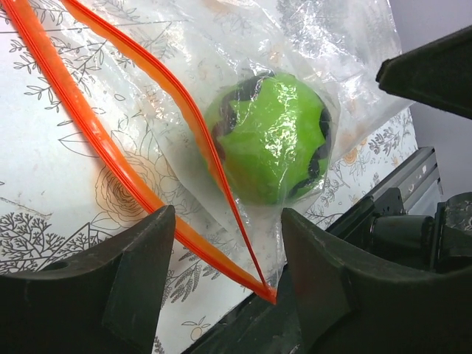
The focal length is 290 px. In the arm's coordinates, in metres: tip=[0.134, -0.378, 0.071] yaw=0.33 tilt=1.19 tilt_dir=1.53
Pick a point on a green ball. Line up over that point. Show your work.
Green ball: pixel (268, 122)
Where the gripper would land: (175, 217)
Error right in the image ≈ 0.008 m
Error up in the image ≈ 0.046 m
Image right, in the arm's axes = (cos(yaw), sin(yaw)) = (cos(0.33), sin(0.33)) = (0.946, 0.324)
Image up, in the arm's axes = (-sin(yaw), cos(yaw)) = (-0.324, 0.946)
Move = error right × image right + error up × image up = 0.008 × (0.946, 0.324) + 0.046 × (-0.324, 0.946) = (-0.007, 0.046) m
New position = tip + move = (0.134, -0.378) + (-0.007, 0.046) = (0.127, -0.332) m
Distance to move = √((-0.007)² + 0.046²) = 0.047 m
Lined up before the move (within 0.02 m)? 0.047 ≥ 0.02, so no
